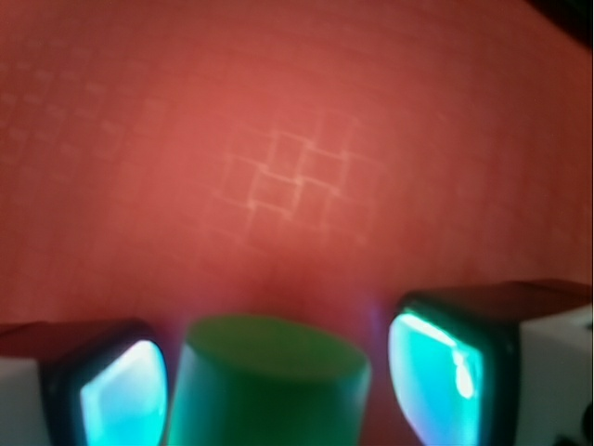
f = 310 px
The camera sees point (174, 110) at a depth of 9 centimetres.
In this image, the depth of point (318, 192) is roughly 9 centimetres.
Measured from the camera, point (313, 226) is 9 centimetres away.
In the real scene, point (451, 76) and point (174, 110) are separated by 9 centimetres, point to point.
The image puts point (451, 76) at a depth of 9 centimetres.
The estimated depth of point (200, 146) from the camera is 9 centimetres.
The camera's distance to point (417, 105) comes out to 9 centimetres.
